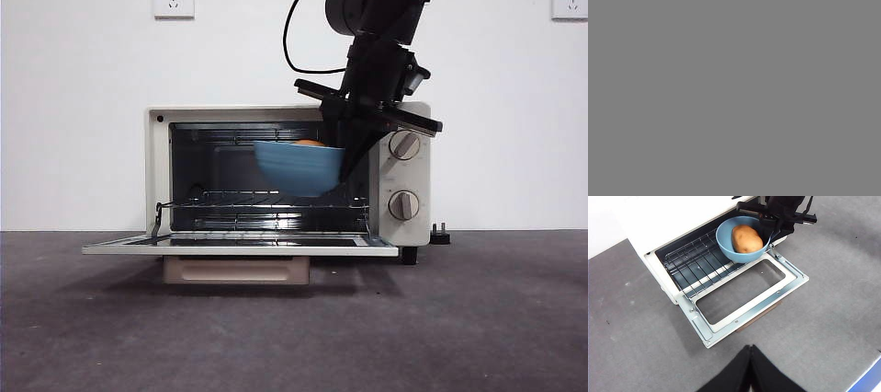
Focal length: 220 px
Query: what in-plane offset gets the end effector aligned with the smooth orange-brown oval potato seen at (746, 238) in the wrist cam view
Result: left: 0.01 m; up: 0.04 m
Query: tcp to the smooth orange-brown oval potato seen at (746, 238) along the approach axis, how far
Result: ~0.43 m
